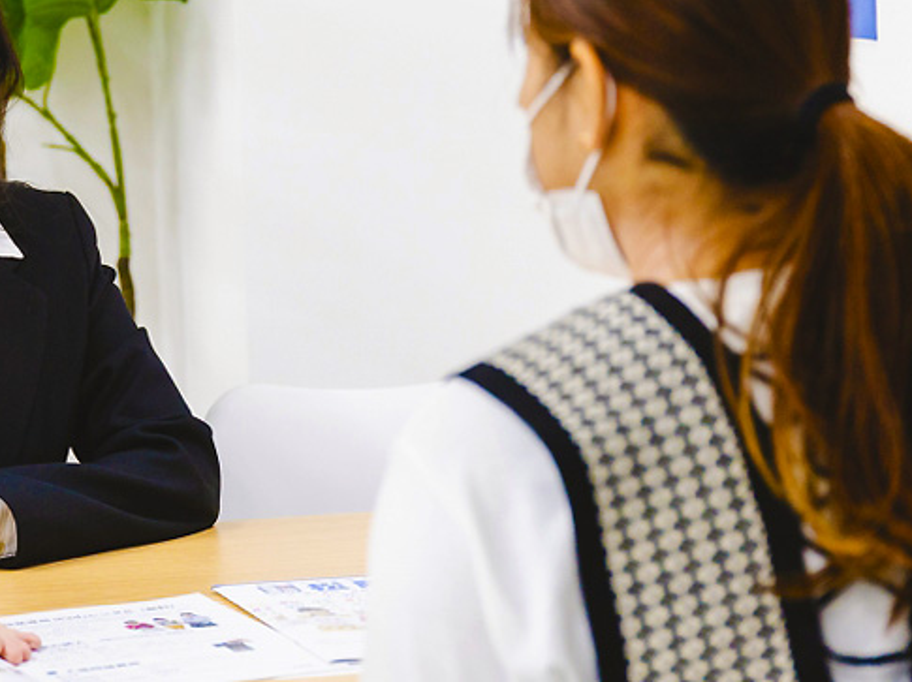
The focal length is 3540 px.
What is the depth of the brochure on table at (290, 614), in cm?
258.6
